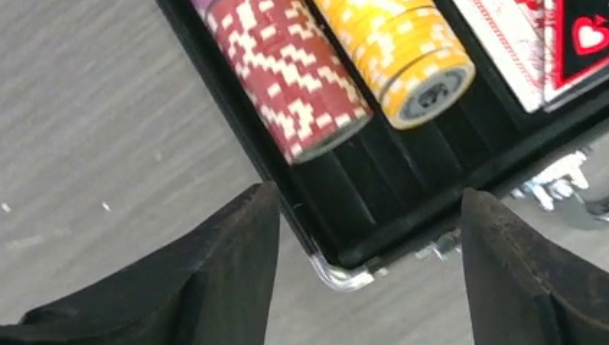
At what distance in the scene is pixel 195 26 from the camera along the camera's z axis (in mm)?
261

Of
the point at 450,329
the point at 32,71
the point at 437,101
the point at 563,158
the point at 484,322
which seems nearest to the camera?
the point at 484,322

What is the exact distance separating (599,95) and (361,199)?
0.106 metres

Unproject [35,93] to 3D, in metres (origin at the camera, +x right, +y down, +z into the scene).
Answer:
(-0.133, -0.040, 0.324)

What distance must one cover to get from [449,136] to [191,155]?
122mm

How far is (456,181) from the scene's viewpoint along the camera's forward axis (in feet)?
0.771

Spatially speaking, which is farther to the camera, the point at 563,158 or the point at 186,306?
the point at 563,158

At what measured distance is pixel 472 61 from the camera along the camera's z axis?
23.7cm

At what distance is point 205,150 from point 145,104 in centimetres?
3.8

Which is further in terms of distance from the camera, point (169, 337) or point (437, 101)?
point (437, 101)

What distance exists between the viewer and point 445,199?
0.745 ft

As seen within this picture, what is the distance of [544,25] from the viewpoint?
223mm

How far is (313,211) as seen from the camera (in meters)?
0.258

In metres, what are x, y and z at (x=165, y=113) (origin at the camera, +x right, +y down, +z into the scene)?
(-0.065, -0.029, 0.304)

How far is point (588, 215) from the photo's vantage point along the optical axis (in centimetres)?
24.3

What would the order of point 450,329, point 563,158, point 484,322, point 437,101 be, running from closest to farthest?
1. point 484,322
2. point 563,158
3. point 437,101
4. point 450,329

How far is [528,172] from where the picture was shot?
0.734 ft

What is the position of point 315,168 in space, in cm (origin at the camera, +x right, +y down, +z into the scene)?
(0.5, -0.2, 26.7)

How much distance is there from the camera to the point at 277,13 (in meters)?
0.239

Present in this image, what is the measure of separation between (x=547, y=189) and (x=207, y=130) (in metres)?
0.156

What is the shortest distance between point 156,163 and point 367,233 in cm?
11.1

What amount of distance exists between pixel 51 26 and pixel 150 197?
10.0 cm

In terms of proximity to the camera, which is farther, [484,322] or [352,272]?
[352,272]
